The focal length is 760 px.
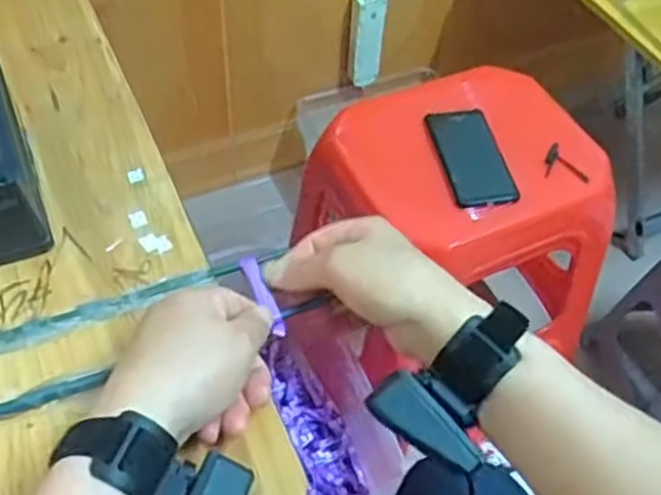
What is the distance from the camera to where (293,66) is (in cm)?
138.8

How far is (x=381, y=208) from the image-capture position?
893 mm

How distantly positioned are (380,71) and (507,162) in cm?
58.7

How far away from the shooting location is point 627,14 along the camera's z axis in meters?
1.128

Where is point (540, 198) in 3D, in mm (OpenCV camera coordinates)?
(254, -60, 915)

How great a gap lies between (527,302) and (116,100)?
94.0 centimetres

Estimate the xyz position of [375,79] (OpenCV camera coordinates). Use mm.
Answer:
(86, -324, 1456)

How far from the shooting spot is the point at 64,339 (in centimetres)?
46.6

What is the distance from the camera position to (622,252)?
58.99 inches

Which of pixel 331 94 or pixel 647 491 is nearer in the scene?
pixel 647 491

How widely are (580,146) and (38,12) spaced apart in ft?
2.121

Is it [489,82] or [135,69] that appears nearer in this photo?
[489,82]

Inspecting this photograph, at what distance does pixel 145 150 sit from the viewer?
578 mm

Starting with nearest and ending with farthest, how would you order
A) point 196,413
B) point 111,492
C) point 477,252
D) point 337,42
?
point 111,492 < point 196,413 < point 477,252 < point 337,42

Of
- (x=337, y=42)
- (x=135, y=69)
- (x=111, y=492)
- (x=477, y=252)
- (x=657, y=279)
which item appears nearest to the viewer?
(x=111, y=492)

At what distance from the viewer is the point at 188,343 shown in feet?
1.287

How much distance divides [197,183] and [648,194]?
1.023 m

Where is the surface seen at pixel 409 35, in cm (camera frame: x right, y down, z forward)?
(15.0, -40.6, 144.5)

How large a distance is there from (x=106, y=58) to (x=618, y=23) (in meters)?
0.793

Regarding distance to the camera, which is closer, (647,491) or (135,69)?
(647,491)

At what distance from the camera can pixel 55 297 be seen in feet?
1.614

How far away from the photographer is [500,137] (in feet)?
3.091

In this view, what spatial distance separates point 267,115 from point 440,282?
3.499 ft
